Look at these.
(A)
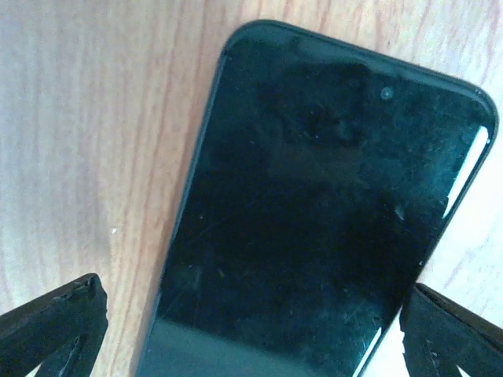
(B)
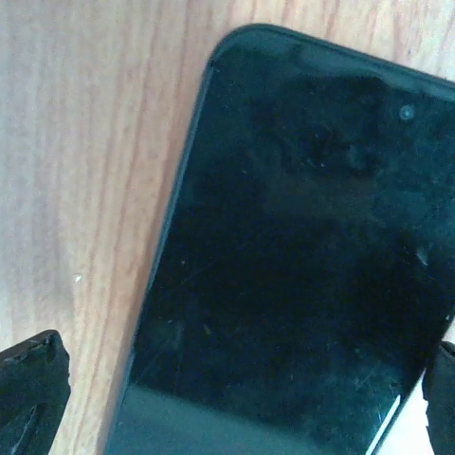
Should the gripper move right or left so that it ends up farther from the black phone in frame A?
Left.
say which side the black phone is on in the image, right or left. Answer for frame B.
Right.
